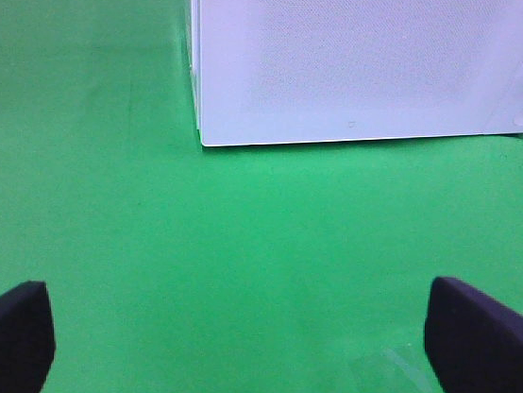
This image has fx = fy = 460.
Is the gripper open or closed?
The gripper is open.
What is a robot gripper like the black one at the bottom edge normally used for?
Grasping and picking up objects
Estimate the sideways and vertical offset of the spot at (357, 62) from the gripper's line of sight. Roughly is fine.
Right 13 cm, up 3 cm.
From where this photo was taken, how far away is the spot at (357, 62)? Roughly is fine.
Around 49 cm.
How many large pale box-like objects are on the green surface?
There is one large pale box-like object.
